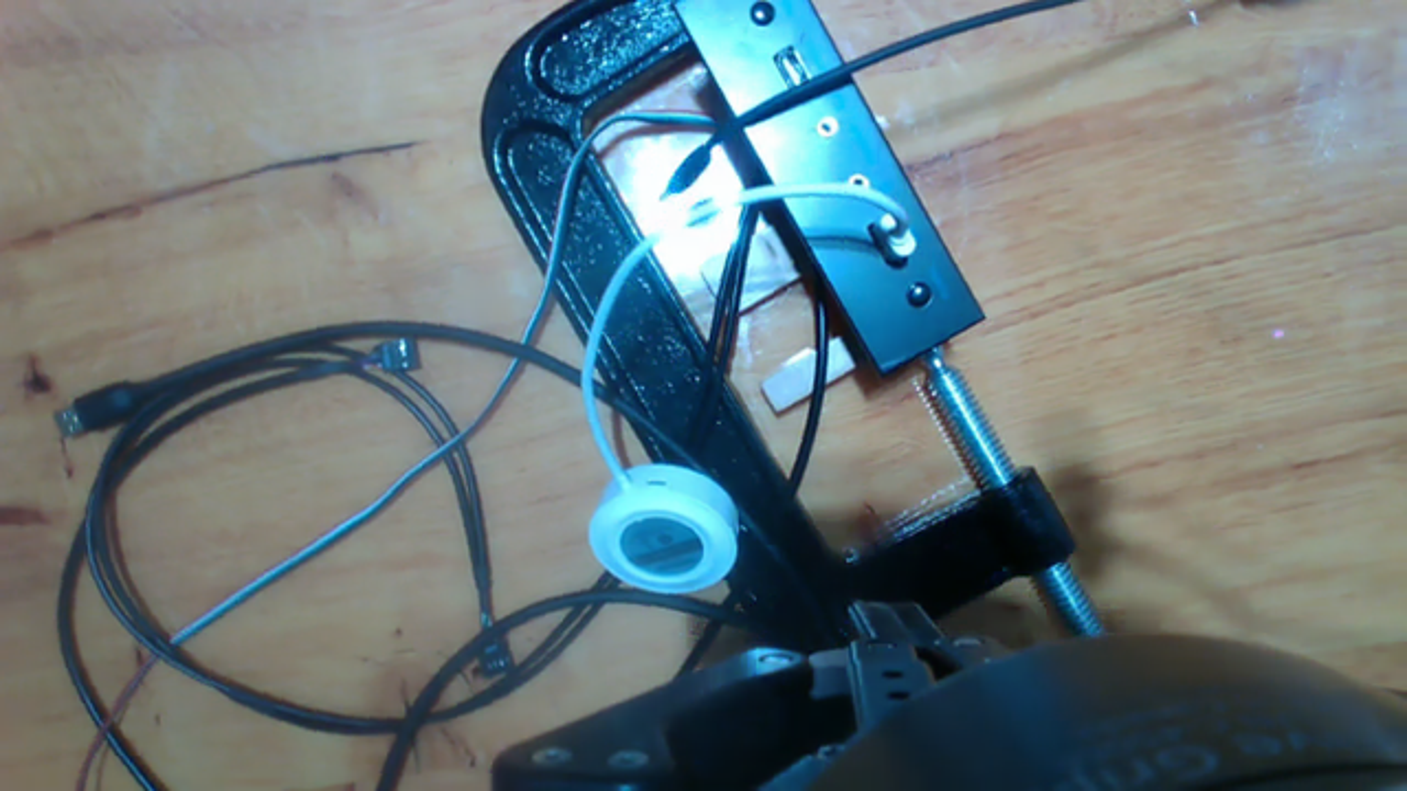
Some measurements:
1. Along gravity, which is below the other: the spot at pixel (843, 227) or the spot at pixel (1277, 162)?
the spot at pixel (1277, 162)
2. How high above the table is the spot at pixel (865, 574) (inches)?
roughly 0.6 inches
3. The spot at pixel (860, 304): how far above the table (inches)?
roughly 3.2 inches
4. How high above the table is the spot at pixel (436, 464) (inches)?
roughly 0.0 inches
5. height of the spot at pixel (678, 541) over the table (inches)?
roughly 1.5 inches
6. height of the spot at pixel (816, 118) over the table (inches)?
roughly 3.2 inches
